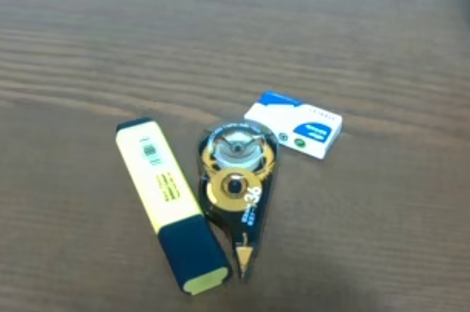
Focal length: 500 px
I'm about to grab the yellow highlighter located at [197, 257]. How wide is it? 24 mm
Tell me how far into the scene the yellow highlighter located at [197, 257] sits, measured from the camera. 236 mm
